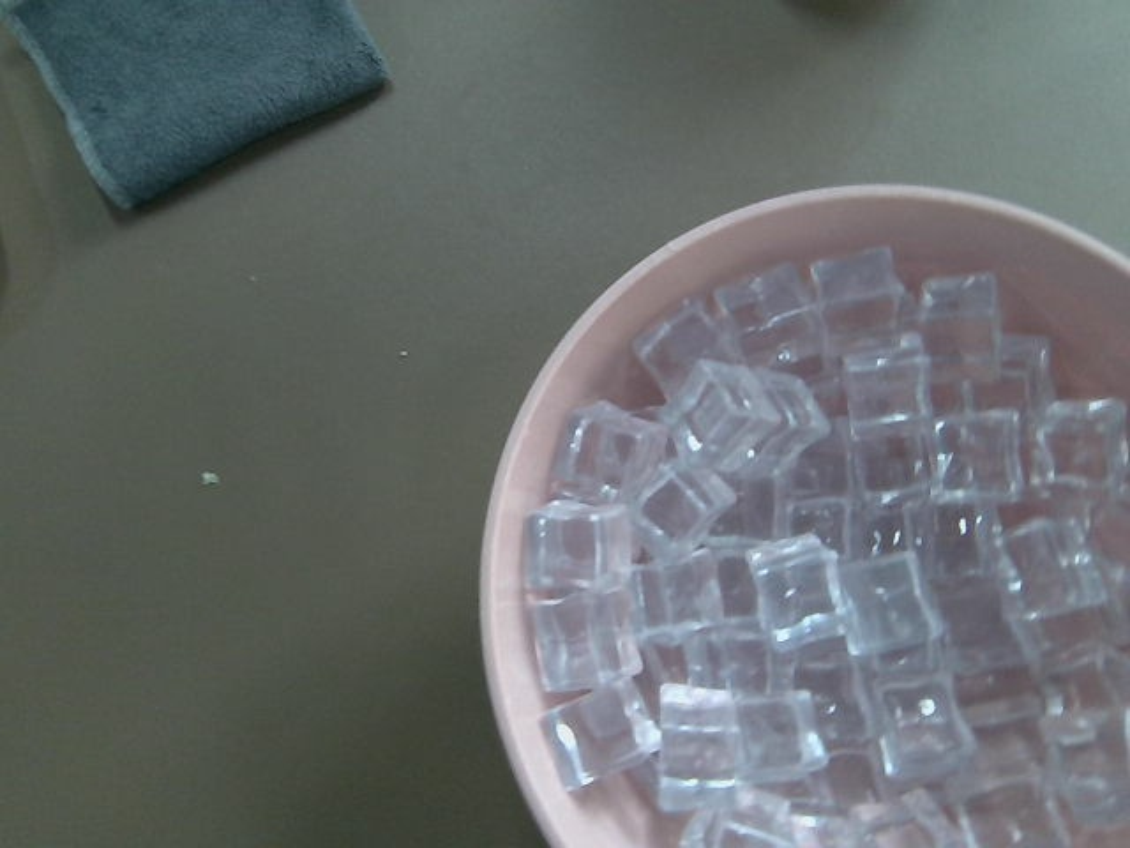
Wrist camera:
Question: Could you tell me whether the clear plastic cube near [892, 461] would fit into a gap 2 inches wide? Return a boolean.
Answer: True

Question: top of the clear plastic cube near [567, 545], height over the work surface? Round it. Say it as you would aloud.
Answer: Three inches.

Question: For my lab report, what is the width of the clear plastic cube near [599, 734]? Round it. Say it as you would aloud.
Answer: One inch.

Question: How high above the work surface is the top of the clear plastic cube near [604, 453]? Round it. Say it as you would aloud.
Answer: Three inches.

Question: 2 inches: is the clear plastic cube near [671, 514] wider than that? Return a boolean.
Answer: False

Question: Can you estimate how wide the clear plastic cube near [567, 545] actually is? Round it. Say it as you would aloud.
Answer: One inch.

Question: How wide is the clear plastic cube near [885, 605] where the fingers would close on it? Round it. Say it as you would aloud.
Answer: One inch.

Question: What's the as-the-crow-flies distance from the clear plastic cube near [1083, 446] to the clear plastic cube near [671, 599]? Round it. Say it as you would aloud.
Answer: Five inches.

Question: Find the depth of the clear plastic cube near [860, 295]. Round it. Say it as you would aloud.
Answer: Nine inches.

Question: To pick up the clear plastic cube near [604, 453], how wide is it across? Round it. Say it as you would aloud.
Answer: One inch.

